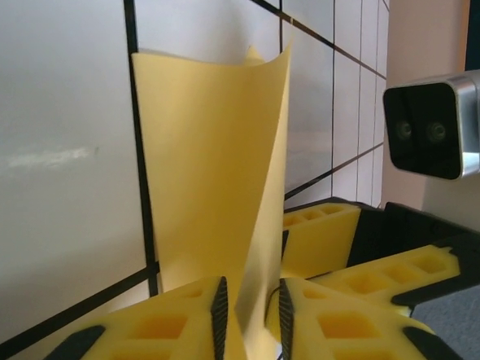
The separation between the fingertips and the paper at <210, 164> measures 4.5 cm.
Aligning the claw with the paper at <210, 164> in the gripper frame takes 1.5 cm left and 2.5 cm up.
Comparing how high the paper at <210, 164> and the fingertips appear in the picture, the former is higher.
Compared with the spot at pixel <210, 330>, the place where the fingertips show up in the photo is higher.
